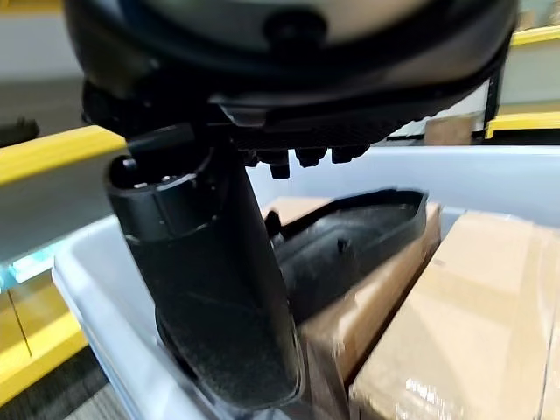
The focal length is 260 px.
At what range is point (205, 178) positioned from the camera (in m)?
0.065

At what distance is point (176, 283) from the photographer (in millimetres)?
73

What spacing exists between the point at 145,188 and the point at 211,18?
0.038 meters

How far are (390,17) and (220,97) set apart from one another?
1.37 inches

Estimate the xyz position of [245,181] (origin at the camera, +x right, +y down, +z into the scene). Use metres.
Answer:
(-0.010, -0.010, 0.076)

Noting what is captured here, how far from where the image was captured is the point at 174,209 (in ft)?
0.211

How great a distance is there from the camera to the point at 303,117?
0.064 m

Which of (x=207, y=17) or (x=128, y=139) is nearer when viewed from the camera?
(x=207, y=17)

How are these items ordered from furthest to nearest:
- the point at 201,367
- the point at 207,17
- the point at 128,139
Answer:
the point at 201,367 > the point at 128,139 > the point at 207,17

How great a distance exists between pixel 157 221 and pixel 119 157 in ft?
0.065

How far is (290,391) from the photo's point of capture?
93 millimetres

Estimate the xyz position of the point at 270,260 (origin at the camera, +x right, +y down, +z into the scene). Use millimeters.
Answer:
(-3, 14, 85)

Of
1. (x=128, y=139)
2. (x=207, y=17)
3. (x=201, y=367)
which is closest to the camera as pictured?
(x=207, y=17)

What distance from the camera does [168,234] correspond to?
0.219 ft

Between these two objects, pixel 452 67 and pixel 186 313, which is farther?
pixel 186 313

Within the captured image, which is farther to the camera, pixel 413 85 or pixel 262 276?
pixel 262 276

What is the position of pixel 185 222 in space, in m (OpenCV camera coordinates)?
(-0.024, 0.001, 0.066)

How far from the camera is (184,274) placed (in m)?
0.072

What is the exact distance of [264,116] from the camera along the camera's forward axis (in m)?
0.064

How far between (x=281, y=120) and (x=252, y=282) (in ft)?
0.148

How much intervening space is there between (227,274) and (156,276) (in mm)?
19

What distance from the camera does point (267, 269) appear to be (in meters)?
0.082

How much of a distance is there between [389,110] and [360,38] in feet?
0.057
